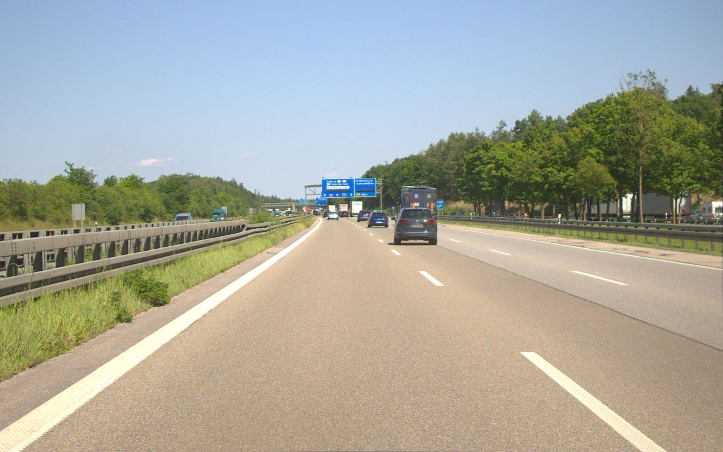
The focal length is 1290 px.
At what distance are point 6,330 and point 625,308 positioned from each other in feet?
33.0

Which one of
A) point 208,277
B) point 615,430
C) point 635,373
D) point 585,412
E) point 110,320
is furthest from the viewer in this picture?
point 208,277

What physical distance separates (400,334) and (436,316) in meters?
2.36

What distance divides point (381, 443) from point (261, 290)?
14.6 metres

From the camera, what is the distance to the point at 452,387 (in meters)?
10.7

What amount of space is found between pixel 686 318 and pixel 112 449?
11081 mm

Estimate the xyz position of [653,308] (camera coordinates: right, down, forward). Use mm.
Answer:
(4304, 1267, 18867)

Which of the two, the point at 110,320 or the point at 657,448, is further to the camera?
the point at 110,320

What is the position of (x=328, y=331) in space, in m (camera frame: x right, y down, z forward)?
(-0.37, 1.31, 15.41)

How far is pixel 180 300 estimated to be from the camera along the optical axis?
20.3 m

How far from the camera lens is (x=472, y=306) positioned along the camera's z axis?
762 inches

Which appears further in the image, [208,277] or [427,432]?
[208,277]

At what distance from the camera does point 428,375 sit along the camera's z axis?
11545mm

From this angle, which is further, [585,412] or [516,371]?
[516,371]

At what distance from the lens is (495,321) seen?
16.9 meters

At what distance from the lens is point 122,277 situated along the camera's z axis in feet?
59.5

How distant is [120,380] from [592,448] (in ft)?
15.2

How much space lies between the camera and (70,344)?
1343 cm

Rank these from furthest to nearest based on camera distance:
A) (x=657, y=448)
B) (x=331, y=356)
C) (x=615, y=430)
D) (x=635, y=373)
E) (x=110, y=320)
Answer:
(x=110, y=320) > (x=331, y=356) > (x=635, y=373) > (x=615, y=430) > (x=657, y=448)

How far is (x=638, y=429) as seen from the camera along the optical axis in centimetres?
874

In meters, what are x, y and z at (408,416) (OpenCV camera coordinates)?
(0.36, 1.38, 9.21)

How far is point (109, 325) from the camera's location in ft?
50.9

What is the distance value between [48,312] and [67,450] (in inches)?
251
